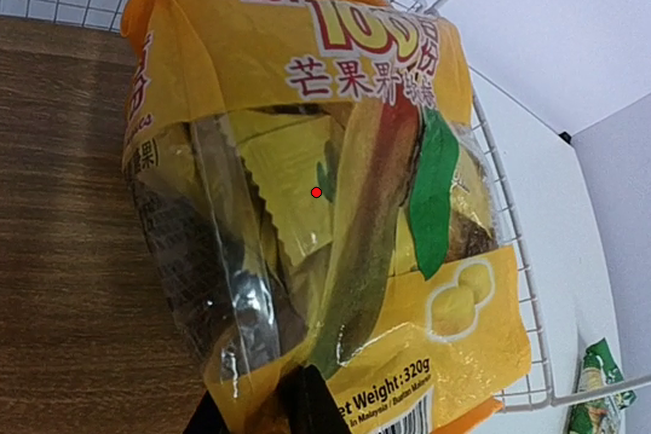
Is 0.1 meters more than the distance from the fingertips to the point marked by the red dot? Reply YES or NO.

YES.

